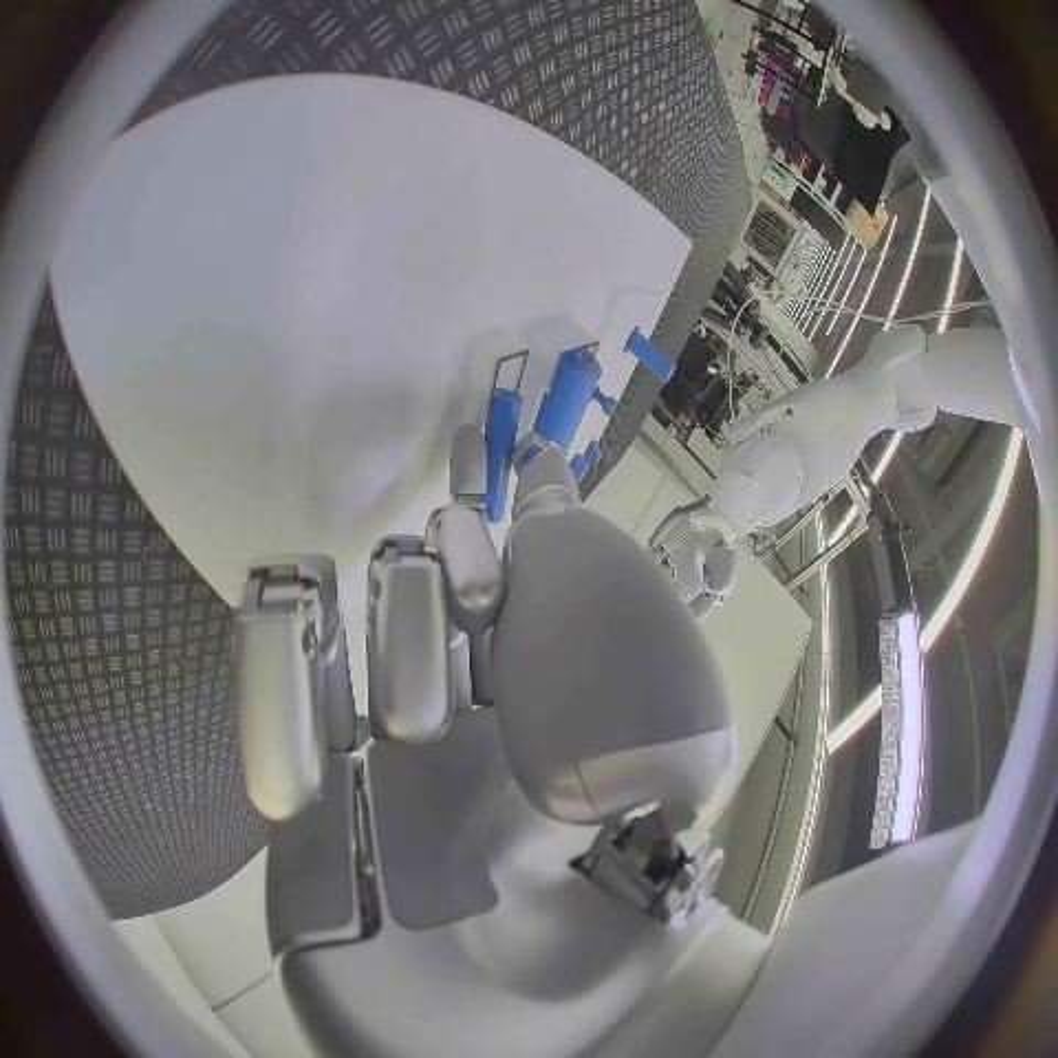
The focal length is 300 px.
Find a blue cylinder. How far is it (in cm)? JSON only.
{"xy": [578, 373], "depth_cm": 13.2}
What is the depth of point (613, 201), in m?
0.11
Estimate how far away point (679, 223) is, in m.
0.18
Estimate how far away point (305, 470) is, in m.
0.08
